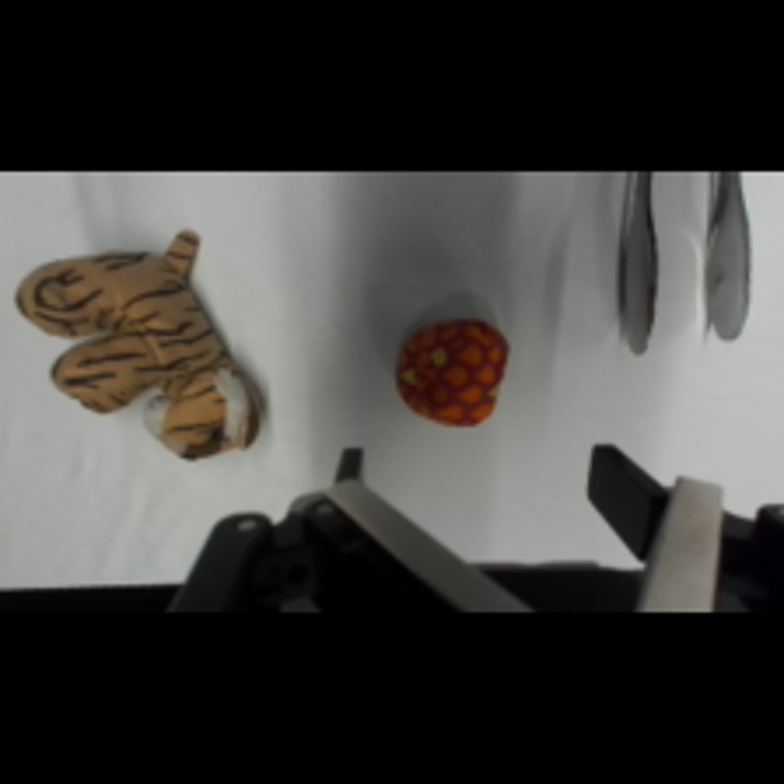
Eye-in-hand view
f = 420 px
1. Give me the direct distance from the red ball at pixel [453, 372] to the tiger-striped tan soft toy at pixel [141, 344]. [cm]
Approximately 16.6 centimetres.
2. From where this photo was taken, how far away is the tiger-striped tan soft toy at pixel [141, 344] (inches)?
8.6 inches, roughly.
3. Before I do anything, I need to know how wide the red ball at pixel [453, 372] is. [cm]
It's about 6.3 centimetres across.
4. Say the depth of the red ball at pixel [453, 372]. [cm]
I'd say 24.1 centimetres.
